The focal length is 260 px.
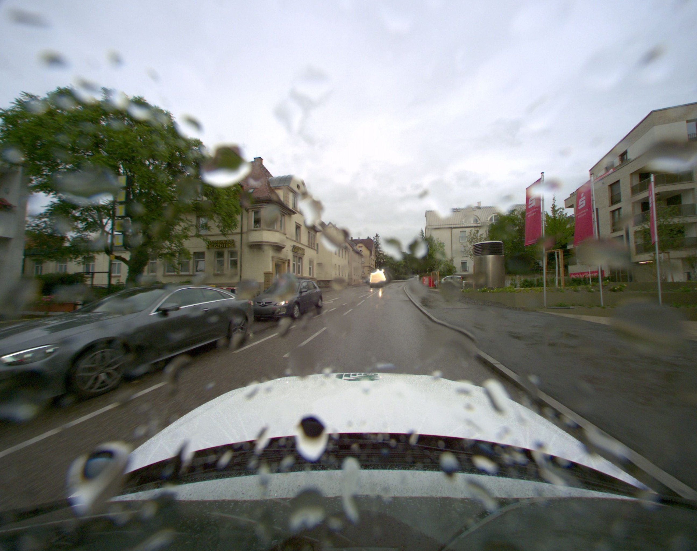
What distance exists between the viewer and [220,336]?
228 inches

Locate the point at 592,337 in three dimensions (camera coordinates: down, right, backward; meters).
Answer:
(1.48, 5.64, -6.14)

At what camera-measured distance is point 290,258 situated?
2587 centimetres

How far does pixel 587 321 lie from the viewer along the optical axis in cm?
817

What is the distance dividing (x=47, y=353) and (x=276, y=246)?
19945 millimetres

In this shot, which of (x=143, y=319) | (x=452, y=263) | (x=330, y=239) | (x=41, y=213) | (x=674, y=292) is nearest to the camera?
(x=143, y=319)

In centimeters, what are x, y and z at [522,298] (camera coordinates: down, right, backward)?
(112, 792, -1219)

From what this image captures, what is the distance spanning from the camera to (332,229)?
54.1m

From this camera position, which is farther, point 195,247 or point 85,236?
point 195,247

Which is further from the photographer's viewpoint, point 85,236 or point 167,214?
point 85,236

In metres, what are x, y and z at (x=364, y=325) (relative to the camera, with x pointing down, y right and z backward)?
(1.58, 0.35, -8.10)

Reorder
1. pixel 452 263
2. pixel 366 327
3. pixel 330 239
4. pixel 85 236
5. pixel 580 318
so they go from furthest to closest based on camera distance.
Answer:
pixel 452 263, pixel 330 239, pixel 85 236, pixel 580 318, pixel 366 327

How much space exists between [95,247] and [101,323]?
21225 mm

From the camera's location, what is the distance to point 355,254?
56072 millimetres

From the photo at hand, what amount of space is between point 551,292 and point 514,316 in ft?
15.5

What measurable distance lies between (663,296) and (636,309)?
9.94ft

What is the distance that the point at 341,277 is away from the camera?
44.5 meters

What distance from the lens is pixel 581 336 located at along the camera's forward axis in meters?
6.19

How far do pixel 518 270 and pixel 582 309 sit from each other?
118 ft

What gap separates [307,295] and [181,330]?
243 inches

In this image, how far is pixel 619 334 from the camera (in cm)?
649

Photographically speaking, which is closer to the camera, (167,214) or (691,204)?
(167,214)

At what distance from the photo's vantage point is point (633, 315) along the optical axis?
10905 millimetres
